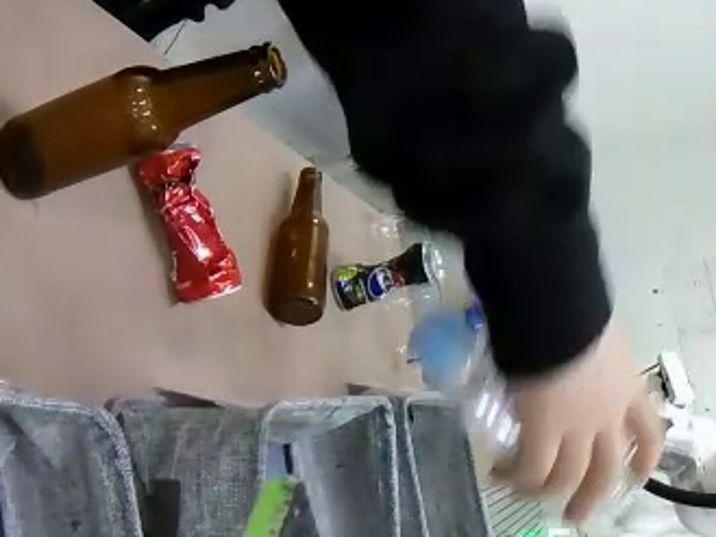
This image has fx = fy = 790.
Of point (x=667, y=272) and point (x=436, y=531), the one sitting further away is point (x=667, y=272).
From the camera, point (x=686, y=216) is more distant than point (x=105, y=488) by 304.4 centimetres.
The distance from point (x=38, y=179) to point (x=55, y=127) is 3.6 centimetres.
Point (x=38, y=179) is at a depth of 45.7 centimetres.
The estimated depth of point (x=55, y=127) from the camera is 44.1 centimetres.
